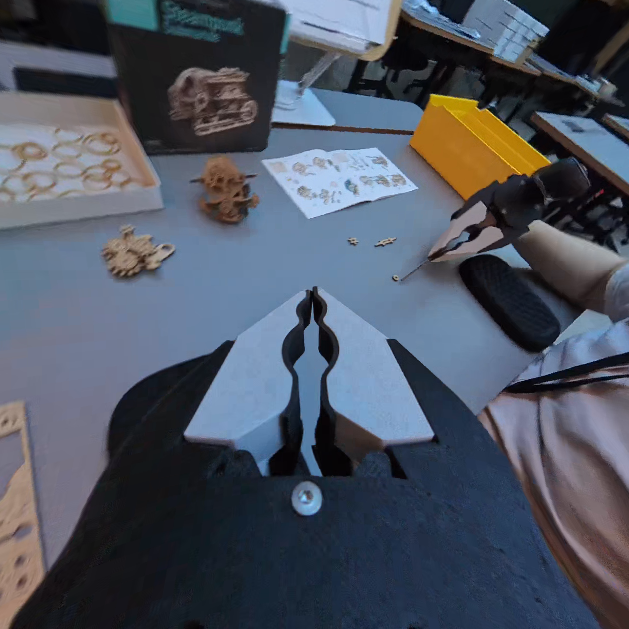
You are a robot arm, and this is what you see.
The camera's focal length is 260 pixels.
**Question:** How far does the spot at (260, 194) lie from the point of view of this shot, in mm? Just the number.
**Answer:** 396

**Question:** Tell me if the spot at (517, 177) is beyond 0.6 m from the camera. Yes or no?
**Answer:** No.

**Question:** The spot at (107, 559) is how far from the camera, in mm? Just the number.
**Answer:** 43

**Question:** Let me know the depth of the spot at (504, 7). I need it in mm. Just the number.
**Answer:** 2198

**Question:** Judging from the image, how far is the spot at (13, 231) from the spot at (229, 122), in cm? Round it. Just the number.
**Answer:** 29

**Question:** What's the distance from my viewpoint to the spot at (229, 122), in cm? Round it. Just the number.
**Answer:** 38

